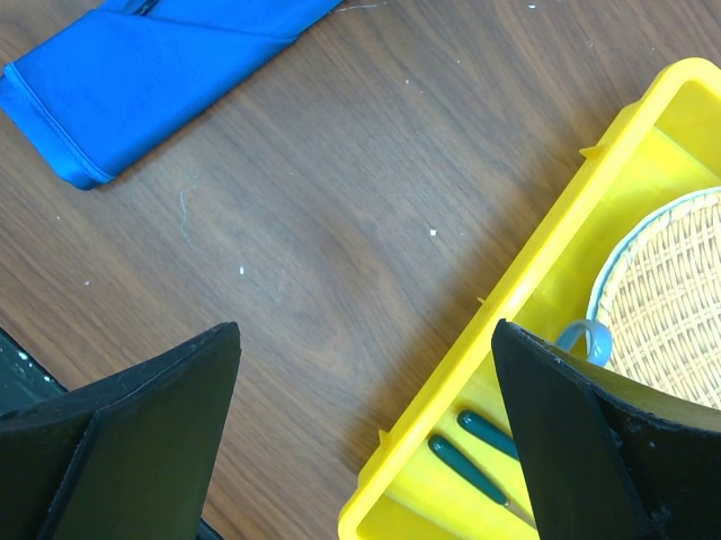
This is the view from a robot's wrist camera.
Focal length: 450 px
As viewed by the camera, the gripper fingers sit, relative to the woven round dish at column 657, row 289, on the left.
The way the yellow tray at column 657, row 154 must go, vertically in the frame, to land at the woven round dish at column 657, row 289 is down.
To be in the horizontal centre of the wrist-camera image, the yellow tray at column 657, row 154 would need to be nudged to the left.
